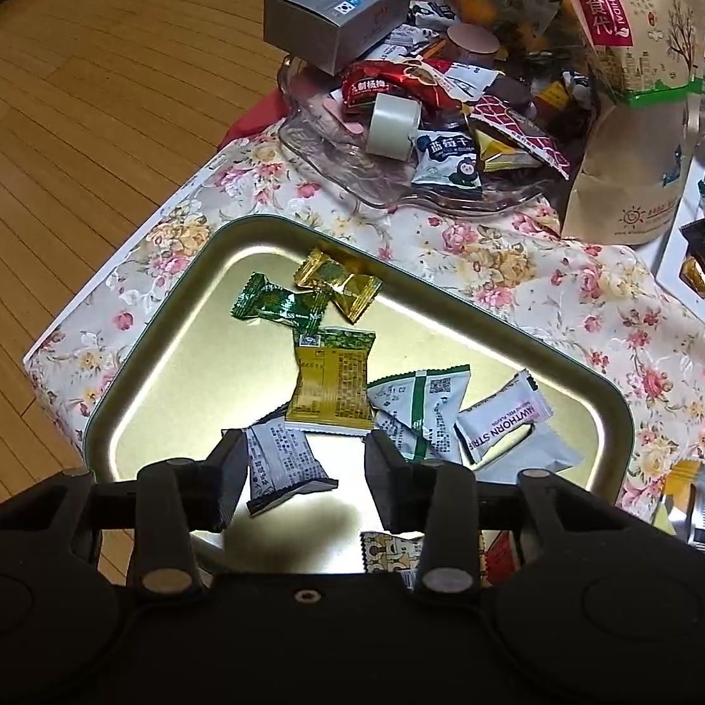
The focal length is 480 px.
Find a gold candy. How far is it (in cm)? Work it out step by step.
Position in the image: (352, 292)
Edge pixels: (305, 259), (369, 304)
Span in pixels = sqrt((369 - 305)^2 + (304 - 259)^2) = 78 px
Physical span ≈ 5.0 cm
Distance = focal length * physical span / span in pixels = 480 * 5.0 / 78 = 30.8 cm
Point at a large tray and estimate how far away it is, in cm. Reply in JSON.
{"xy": [203, 372], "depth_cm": 28.9}
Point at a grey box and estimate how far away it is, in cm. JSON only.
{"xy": [331, 12], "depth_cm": 29.9}
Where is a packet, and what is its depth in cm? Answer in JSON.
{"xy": [327, 401], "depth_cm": 26.8}
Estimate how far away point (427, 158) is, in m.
0.322
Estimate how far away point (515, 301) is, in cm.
30.5
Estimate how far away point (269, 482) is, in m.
0.244
